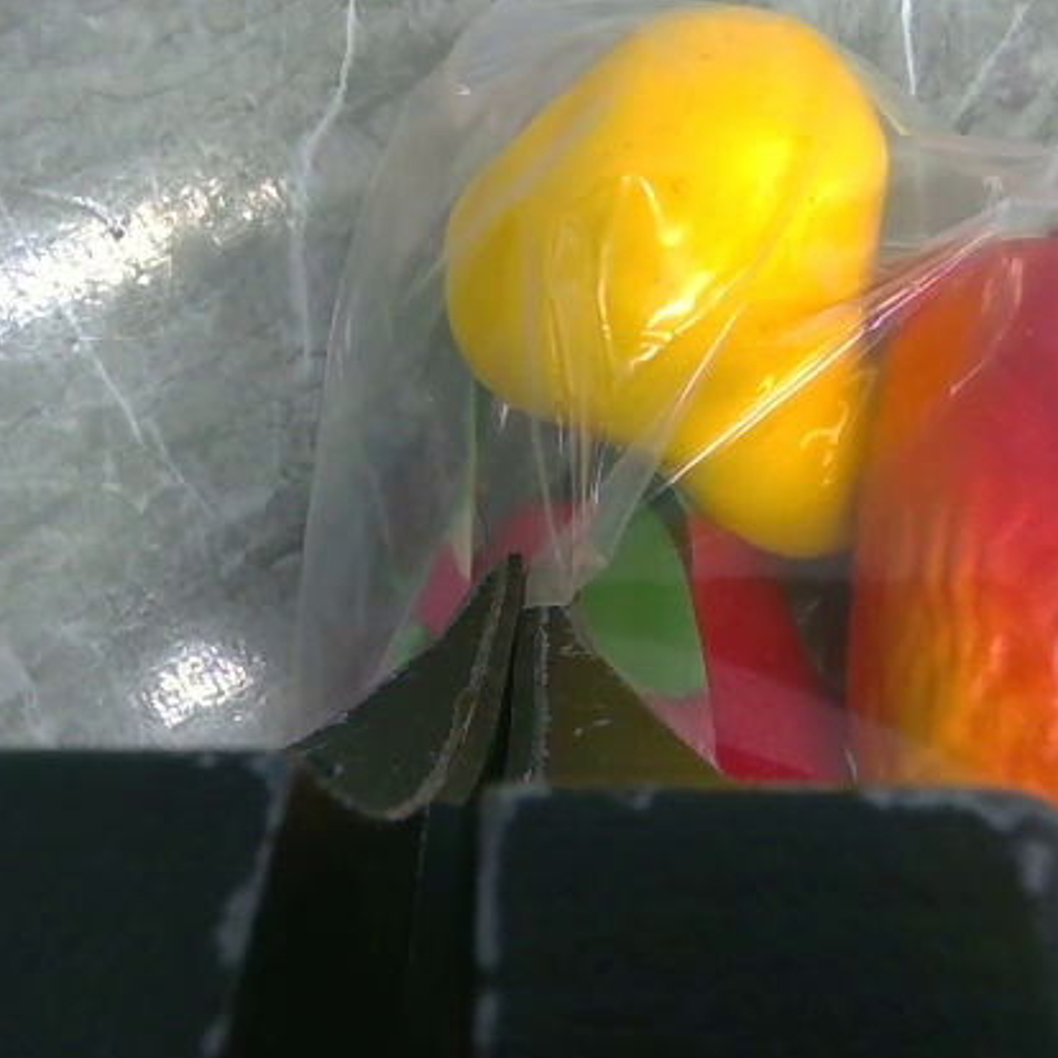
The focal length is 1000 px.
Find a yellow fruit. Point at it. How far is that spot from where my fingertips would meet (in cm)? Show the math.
Where the fingertips would meet: pixel (529, 588), depth ≈ 14.9 cm
Yellow fruit: pixel (660, 256), depth ≈ 13.7 cm
Forward = object depth - fingertip depth = 13.7 - 14.9 = -1.2 cm
Right of the fingertips ≈ 1.8 cm
Down from the fingertips ≈ -4.7 cm
Straight-line distance = sqrt(forward^2 + right^2 + down^2) = sqrt((-1.2)^2 + 1.8^2 + (-4.7)^2) = 5.2 cm
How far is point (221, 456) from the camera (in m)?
0.199
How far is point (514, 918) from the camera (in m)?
0.031
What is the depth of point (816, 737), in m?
0.143
